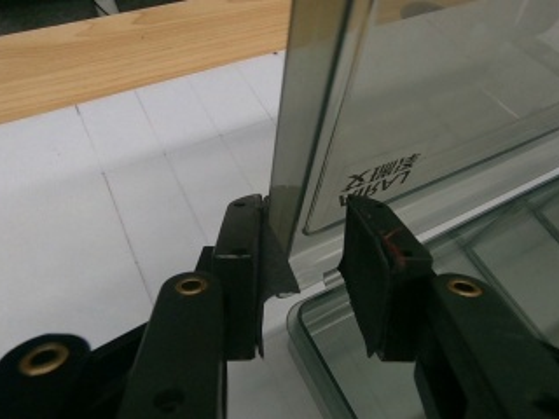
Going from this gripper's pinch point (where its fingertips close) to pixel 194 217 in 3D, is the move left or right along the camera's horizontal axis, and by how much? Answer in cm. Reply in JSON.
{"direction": "left", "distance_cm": 4.5}

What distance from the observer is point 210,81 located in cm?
21.8

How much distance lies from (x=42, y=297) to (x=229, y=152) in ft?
0.342

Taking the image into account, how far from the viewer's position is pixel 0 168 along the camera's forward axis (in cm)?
17.2

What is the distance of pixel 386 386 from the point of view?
0.142 metres

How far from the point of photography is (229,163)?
189 mm

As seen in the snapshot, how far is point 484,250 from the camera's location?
178mm

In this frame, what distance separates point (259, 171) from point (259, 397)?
0.332ft

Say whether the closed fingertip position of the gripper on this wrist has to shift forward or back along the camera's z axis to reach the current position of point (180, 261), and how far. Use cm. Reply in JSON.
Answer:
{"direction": "forward", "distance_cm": 4.6}

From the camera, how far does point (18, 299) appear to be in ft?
0.470

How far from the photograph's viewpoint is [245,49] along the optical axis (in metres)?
0.263

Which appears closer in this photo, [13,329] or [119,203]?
[13,329]

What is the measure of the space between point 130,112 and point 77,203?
0.194ft

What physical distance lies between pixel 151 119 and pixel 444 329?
17.8cm

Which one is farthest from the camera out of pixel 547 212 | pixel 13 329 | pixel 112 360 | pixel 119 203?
pixel 547 212

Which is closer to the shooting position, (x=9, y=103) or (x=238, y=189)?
(x=238, y=189)

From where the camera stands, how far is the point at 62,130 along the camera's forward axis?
0.616ft

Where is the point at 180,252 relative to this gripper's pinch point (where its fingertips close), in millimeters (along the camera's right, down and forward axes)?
(-49, 11, 48)

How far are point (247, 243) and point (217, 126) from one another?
0.441ft

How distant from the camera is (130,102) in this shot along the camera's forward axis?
0.203m

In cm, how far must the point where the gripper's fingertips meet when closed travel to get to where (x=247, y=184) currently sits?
7.6

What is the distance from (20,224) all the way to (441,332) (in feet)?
0.555

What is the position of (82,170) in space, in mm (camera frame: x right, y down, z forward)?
(-94, -19, 177)

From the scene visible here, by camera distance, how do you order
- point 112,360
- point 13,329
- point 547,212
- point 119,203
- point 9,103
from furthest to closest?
point 9,103 > point 547,212 > point 119,203 > point 13,329 > point 112,360

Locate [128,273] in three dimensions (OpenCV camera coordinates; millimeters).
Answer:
(-62, 26, 154)

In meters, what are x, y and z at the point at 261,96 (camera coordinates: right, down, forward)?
(-0.011, -0.064, 0.216)
